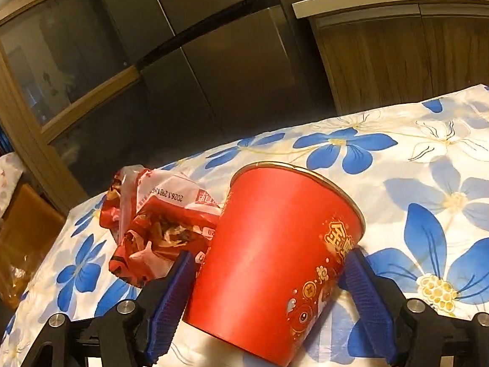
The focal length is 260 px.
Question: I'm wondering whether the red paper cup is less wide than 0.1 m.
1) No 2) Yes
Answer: 2

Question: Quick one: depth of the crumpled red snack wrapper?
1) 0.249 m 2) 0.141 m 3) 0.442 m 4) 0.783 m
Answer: 2

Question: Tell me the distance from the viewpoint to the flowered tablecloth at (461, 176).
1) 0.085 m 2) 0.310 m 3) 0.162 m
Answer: 3

